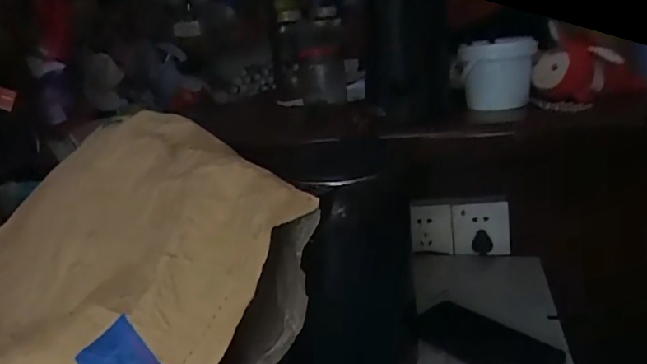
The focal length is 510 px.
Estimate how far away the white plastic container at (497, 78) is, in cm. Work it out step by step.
Edges: (457, 52), (536, 52)
True size ≈ 11.7 cm
Apparent size = 536 − 457 = 79 px
Distance = focal length × true size / apparent size = 510 × 11.7 / 79 = 75.5 cm
